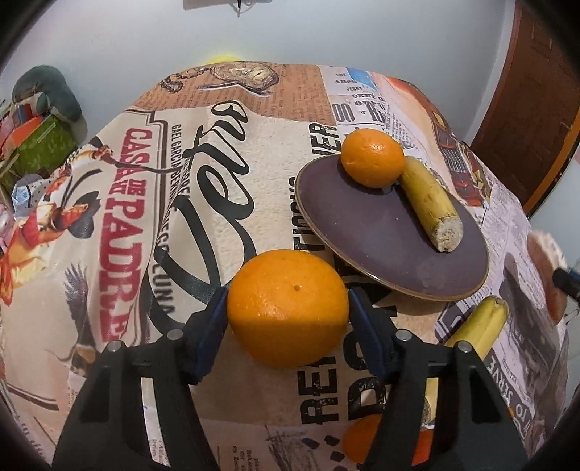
<question>Say the depth of the spot at pixel <131, 184>. Tell me briefly.</question>
<answer>The camera is 17.0 cm from the spot at pixel <131, 184>.</answer>
<question>Can you measure the spot at pixel <134, 215> to the spot at pixel <384, 65>? Tell me briefly.</question>
<answer>My estimate is 144.8 cm.</answer>
<question>How far away from the viewer does the spot at pixel <467, 301> sit? Tell me briefly.</question>
<answer>13.7 cm, roughly.</answer>
<question>From the camera's point of view, how much farther is the spot at pixel <134, 215> than the spot at pixel <174, 349>? Tell me briefly.</question>
<answer>9.2 cm.</answer>
<question>Tell me which of the spot at pixel <418, 119> and the spot at pixel <426, 88> is more distant from the lens. Tell me briefly.</question>
<answer>The spot at pixel <426, 88> is more distant.</answer>
<question>What is the distance between the camera and the spot at pixel <384, 65>? Tell me briefly.</question>
<answer>It's 95.5 cm away.</answer>
